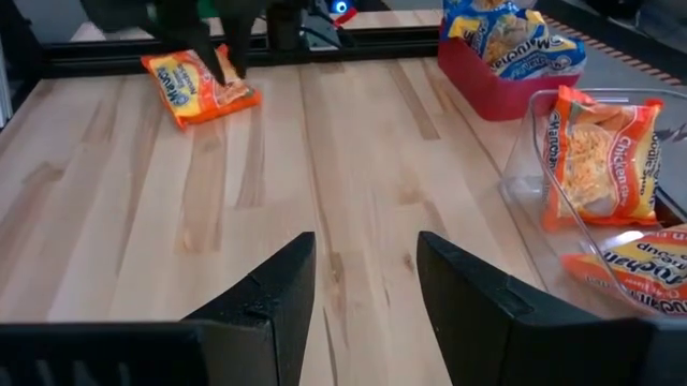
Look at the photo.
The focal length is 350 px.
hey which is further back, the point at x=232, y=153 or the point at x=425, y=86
That would be the point at x=425, y=86.
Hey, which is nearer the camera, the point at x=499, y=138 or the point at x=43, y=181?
The point at x=43, y=181 is nearer the lens.
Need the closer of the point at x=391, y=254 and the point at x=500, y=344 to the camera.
The point at x=500, y=344, it seems.
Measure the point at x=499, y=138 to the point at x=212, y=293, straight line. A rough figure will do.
Close to 38 centimetres.
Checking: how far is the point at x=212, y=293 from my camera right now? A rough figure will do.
30 centimetres from the camera.
